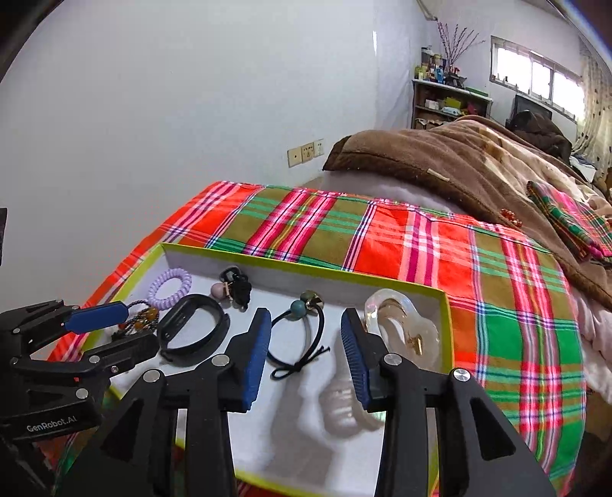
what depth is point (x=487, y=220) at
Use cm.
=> 28.2 centimetres
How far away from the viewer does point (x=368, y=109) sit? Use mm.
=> 1290 millimetres
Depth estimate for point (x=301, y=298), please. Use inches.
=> 7.1 inches
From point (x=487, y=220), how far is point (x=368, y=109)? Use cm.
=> 136.3 centimetres
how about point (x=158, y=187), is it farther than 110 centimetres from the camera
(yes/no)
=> no
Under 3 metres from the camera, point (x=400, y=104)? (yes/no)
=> yes
